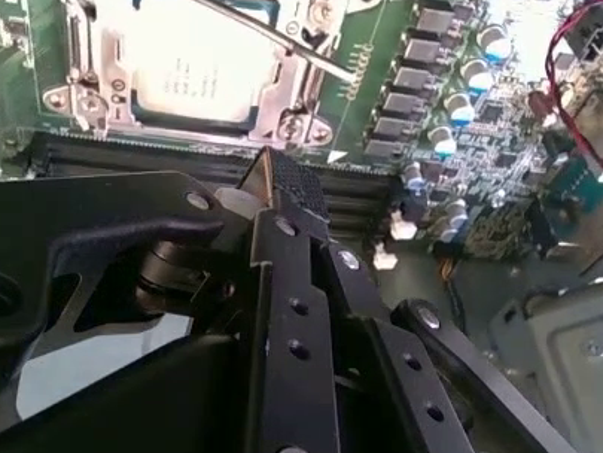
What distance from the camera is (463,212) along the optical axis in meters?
0.247

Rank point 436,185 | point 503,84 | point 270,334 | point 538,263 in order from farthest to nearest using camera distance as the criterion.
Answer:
point 538,263 > point 436,185 > point 503,84 > point 270,334

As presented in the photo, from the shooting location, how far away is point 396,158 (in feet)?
0.755

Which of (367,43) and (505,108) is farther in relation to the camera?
(505,108)

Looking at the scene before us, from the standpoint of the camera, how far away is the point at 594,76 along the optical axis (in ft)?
0.678

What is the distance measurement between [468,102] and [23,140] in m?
0.160

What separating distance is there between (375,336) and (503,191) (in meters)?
0.170

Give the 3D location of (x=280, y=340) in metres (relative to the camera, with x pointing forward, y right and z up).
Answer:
(0.083, -0.003, -0.016)

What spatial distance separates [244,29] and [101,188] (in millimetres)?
95

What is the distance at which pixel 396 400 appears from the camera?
84 millimetres

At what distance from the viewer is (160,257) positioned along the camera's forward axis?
10.3cm

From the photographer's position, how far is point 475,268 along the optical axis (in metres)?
0.280

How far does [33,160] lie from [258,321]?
0.150 metres

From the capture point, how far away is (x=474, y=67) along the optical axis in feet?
0.641

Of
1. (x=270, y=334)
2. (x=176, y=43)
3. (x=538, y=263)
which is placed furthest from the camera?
(x=538, y=263)

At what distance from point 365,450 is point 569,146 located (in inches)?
7.09

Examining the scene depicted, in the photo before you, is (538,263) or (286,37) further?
(538,263)

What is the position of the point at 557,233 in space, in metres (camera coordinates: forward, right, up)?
(0.241, 0.101, -0.003)

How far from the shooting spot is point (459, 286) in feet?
0.885

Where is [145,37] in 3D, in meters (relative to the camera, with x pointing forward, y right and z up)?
(0.173, -0.047, 0.057)

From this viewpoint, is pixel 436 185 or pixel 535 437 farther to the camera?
pixel 436 185

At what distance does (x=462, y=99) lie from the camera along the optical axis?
20.6 centimetres

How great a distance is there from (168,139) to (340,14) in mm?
78
